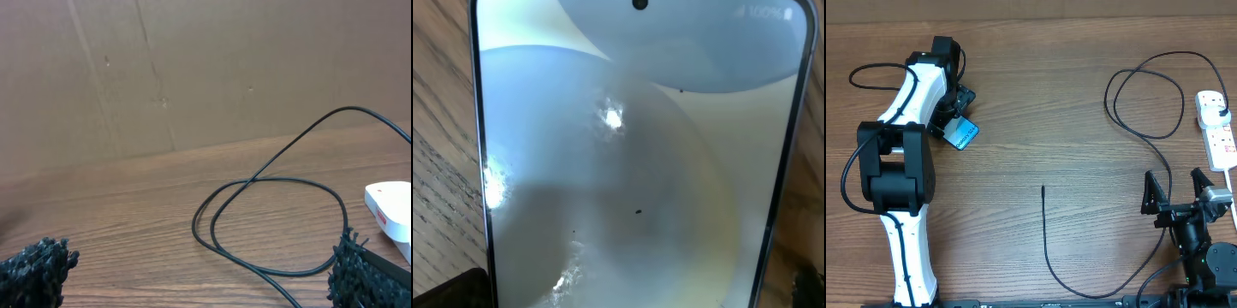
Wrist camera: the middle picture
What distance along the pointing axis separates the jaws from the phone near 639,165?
0.4 inches along the approach axis.
